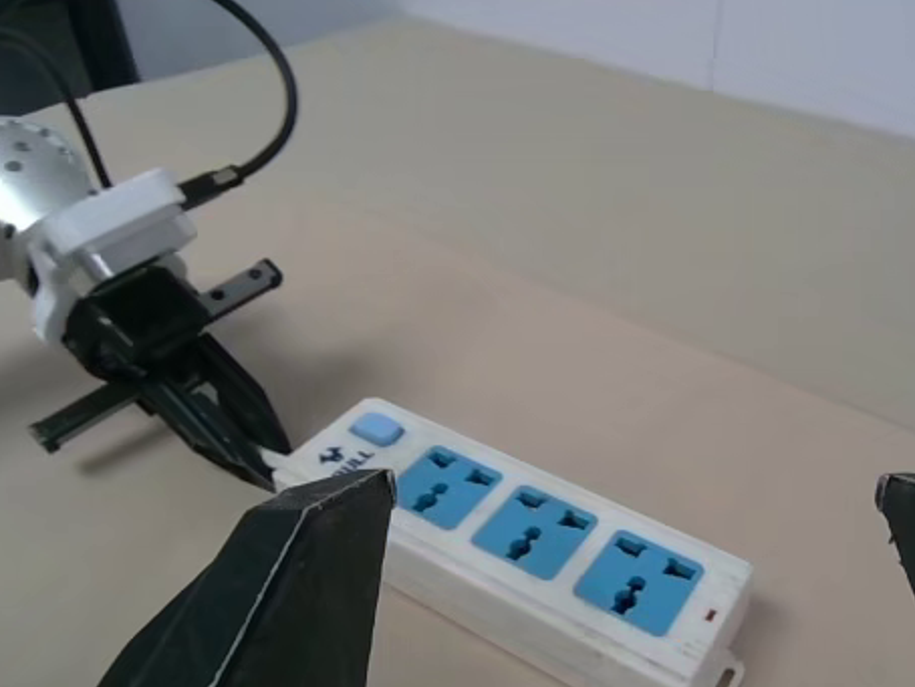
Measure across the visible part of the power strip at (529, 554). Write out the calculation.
True span ≈ 18.5 cm
Edges: (314, 437), (742, 670)
Span in pixels = sqrt((742 - 314)^2 + (670 - 437)^2) = 487 px
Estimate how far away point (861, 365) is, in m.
0.415
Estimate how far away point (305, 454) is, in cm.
31.2
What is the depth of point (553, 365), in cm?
41.3
